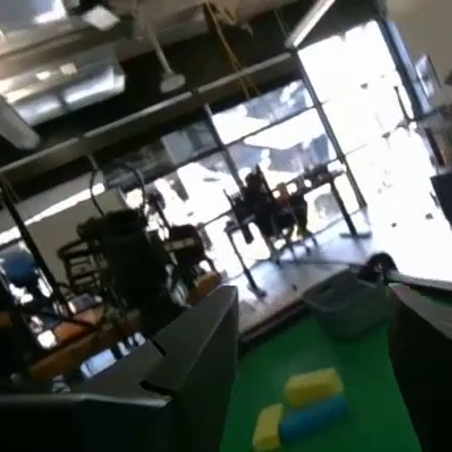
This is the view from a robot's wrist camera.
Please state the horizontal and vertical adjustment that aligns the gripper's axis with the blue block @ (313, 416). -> In the gripper's own frame, pointing the fingers straight at the blue block @ (313, 416) calls for a shift of 2.4 cm to the right and 24.2 cm down.
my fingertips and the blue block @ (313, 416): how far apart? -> The fingertips are 32.4 cm from the blue block @ (313, 416).
